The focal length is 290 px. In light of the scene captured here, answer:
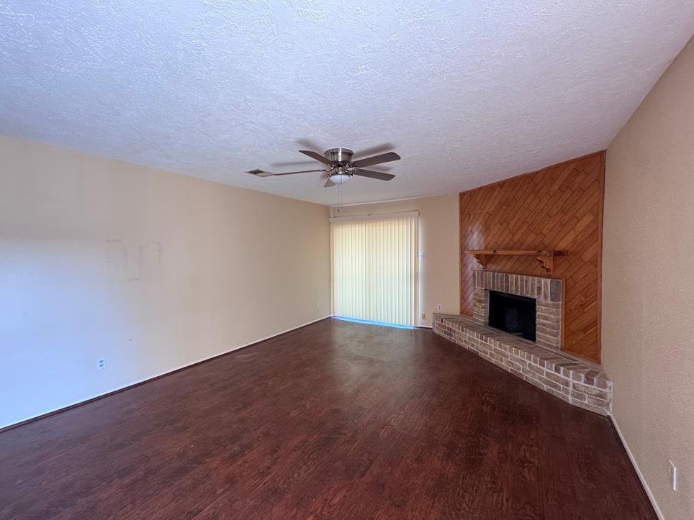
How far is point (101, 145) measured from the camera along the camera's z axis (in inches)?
107

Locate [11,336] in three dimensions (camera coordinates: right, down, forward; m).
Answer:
(-2.99, 0.69, 2.57)

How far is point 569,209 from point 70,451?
5.28 meters

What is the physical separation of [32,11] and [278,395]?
10.6 ft

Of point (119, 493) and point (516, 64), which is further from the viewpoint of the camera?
point (119, 493)

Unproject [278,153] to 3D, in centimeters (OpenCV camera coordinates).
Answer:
(-69, -107, 292)

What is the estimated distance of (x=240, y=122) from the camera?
87.6 inches

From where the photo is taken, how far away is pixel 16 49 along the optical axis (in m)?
1.39

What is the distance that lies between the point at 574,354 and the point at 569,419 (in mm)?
887

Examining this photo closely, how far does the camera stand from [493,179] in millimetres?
4191

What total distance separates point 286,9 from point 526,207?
382cm

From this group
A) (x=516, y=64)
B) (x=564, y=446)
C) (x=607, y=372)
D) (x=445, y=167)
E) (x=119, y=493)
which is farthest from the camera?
(x=445, y=167)

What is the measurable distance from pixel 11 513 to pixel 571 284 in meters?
5.00

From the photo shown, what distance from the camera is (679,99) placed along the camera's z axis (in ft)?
5.10

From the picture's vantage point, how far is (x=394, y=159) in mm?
2482

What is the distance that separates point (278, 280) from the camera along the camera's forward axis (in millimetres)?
5316

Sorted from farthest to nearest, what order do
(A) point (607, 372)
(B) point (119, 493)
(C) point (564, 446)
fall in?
(A) point (607, 372) > (C) point (564, 446) > (B) point (119, 493)

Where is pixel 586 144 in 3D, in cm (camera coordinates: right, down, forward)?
(229, -111, 282)

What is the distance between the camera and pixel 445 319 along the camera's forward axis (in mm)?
5032

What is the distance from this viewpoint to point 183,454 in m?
2.25

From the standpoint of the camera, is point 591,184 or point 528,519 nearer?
point 528,519

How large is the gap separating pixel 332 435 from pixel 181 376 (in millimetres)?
2278
